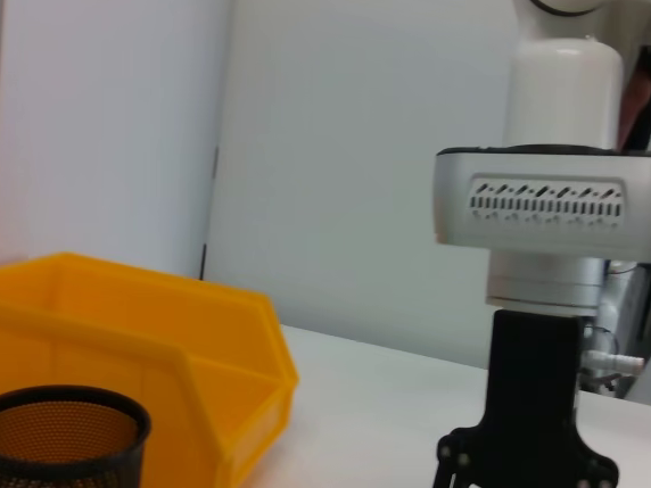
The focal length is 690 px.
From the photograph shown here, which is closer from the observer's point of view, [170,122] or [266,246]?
[170,122]

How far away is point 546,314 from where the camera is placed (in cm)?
35.4

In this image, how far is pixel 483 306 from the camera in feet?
2.73

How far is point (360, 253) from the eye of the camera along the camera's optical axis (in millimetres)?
862

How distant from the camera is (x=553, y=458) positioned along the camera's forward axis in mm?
359

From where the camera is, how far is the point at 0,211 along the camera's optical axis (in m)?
0.53

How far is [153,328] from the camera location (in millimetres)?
546

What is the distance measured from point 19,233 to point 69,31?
0.17 metres

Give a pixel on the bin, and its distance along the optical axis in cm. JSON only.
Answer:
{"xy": [126, 354], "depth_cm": 40.7}

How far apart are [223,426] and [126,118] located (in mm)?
323

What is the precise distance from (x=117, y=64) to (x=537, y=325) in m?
0.47

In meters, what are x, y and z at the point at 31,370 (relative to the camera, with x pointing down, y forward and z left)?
(0.079, 0.432, 0.184)

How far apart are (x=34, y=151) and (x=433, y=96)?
448 mm

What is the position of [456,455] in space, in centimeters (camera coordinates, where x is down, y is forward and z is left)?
(11.5, 37.9, -7.1)

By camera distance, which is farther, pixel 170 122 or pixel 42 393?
pixel 170 122

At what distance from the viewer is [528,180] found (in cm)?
33.3

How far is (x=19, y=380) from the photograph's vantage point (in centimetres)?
43.6

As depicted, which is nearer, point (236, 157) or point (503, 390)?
point (503, 390)

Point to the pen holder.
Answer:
(51, 456)
